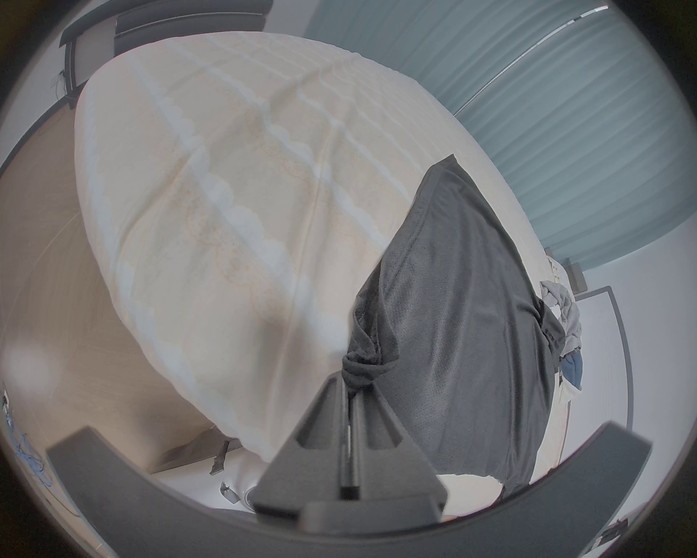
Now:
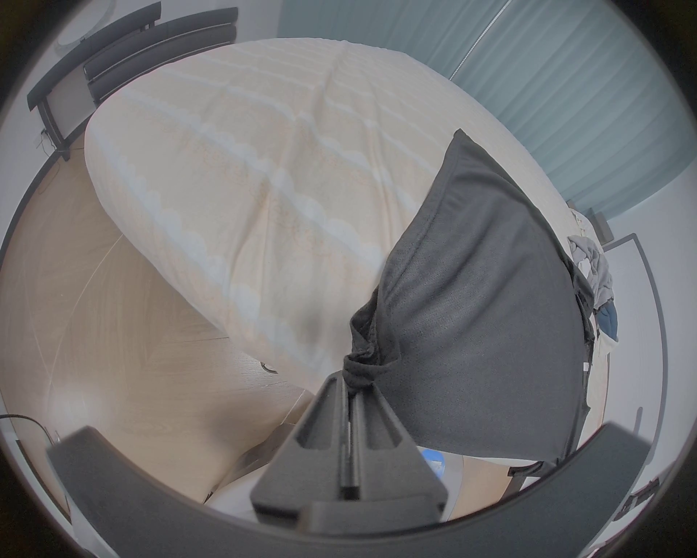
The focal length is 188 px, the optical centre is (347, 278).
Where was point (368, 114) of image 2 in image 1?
[338, 114]
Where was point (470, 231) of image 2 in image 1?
[420, 252]
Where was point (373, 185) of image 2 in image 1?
[306, 179]
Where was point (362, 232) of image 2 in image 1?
[269, 227]
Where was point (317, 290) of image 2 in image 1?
[189, 283]
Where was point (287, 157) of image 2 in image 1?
[220, 137]
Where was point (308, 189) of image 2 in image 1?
[226, 171]
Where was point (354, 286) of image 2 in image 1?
[235, 287]
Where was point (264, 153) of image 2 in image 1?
[200, 131]
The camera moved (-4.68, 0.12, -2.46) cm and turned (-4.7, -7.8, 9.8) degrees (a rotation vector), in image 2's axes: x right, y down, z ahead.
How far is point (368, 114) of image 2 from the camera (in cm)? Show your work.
Same point in image 1: (338, 114)
Lens distortion: too large to triangulate
Depth by eye: about 18.8 cm
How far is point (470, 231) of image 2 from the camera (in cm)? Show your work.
Same point in image 1: (420, 252)
Lens distortion: too large to triangulate
Depth by eye: about 16.5 cm
